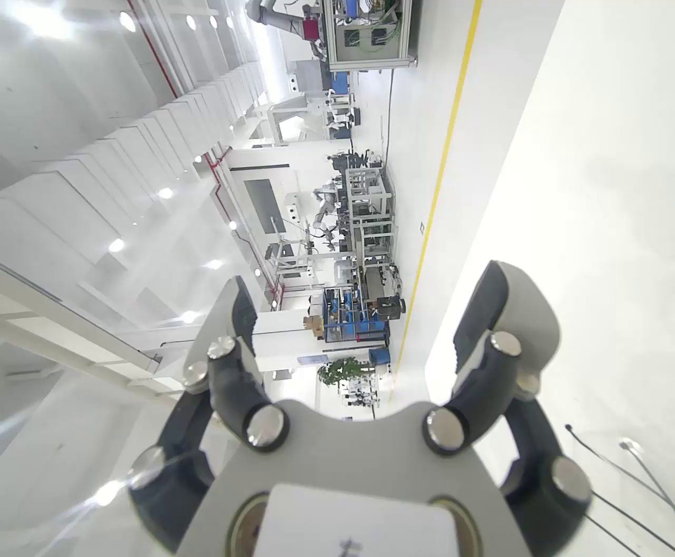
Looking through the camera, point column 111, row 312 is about 382.1 centimetres away.
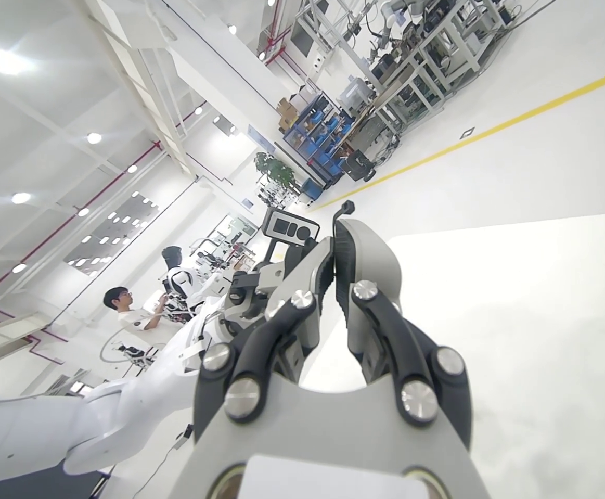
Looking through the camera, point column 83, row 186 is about 586.4 centimetres away.
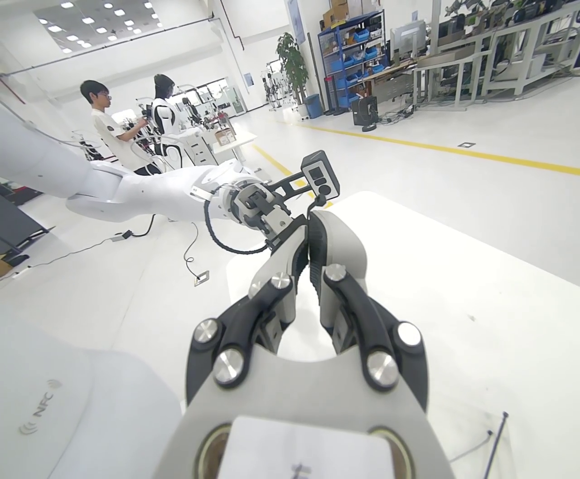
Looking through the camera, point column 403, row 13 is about 392.8 centimetres away.
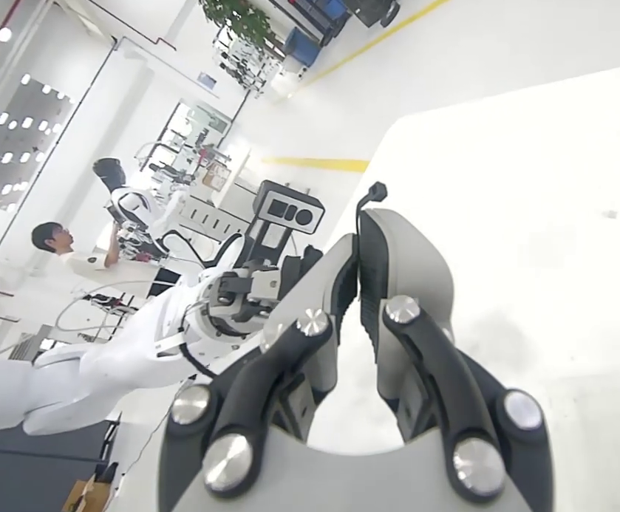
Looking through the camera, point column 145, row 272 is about 301.3 centimetres away.
